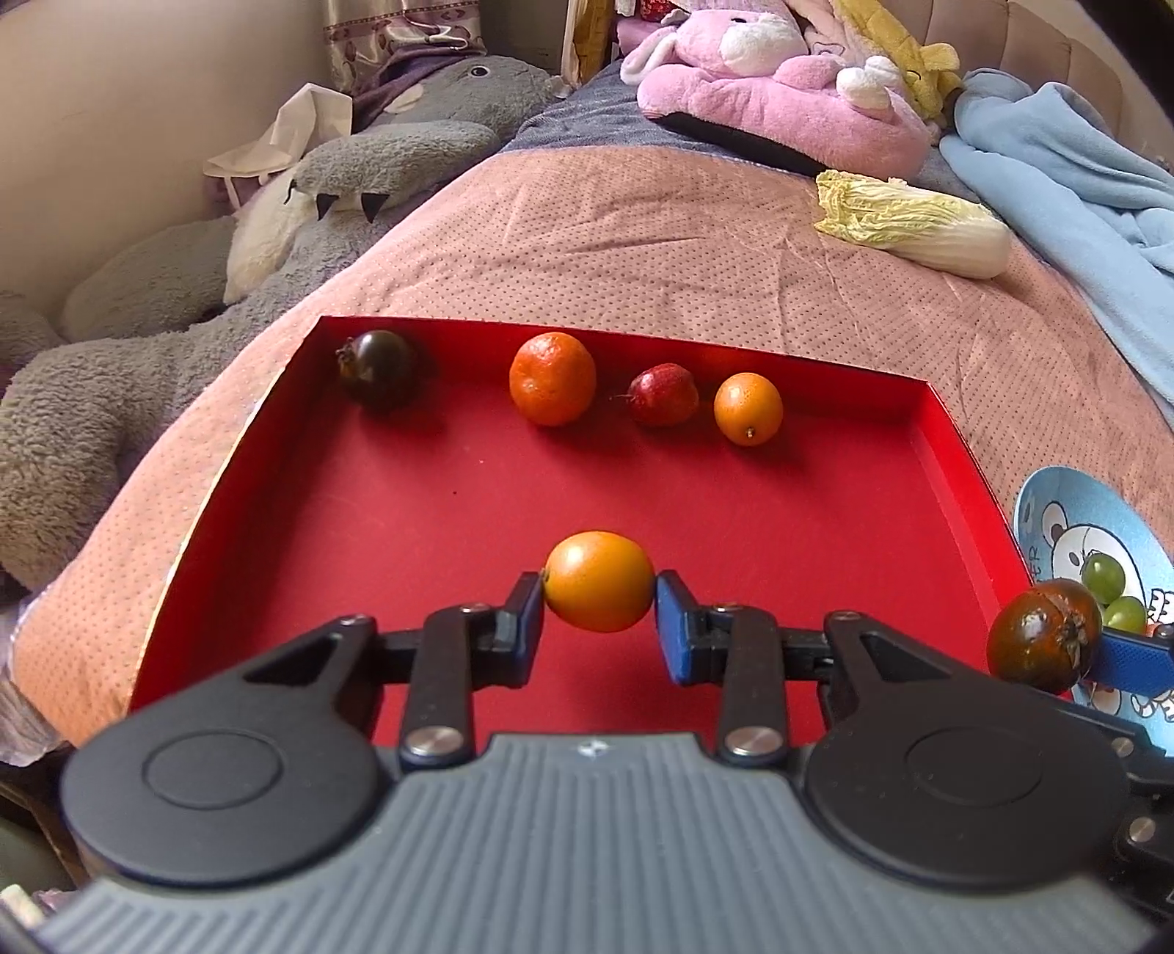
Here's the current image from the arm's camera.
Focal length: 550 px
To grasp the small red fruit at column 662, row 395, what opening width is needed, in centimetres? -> 3.3 cm
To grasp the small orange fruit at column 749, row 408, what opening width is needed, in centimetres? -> 3.4 cm
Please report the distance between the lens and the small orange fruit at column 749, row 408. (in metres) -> 0.242 m
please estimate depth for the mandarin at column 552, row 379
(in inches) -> 9.1 in
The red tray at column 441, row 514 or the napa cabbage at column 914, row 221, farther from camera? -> the napa cabbage
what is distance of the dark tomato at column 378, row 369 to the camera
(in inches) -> 8.9 in
